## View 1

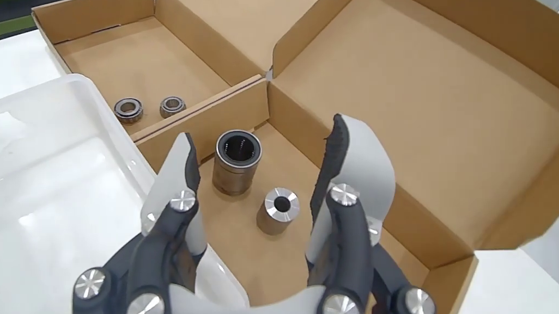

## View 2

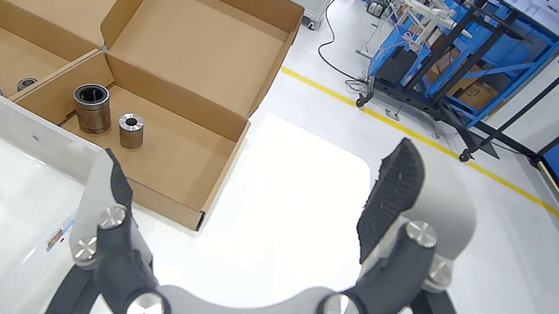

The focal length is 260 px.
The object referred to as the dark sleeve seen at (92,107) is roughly 84 millimeters long.
